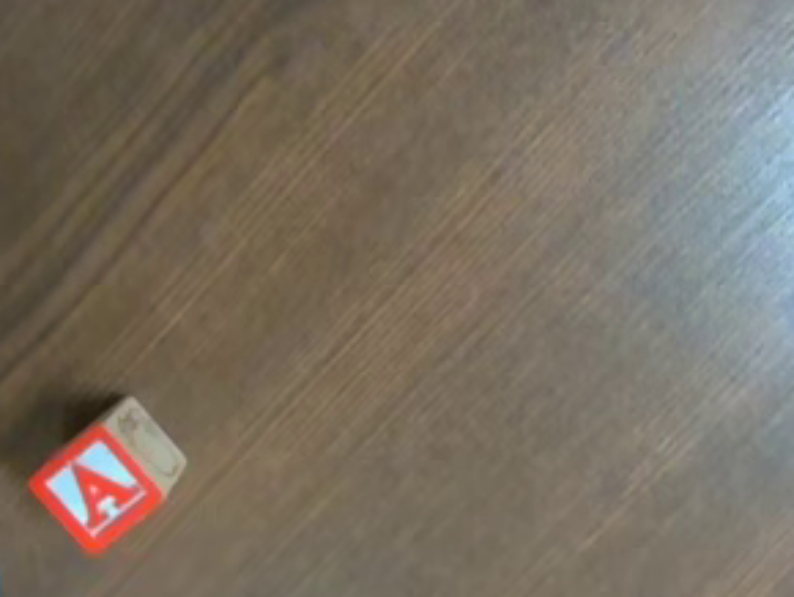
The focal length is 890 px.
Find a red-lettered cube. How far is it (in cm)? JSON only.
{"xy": [113, 472], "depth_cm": 26.2}
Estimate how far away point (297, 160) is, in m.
0.283
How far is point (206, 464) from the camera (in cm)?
29.4
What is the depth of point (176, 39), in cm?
27.7
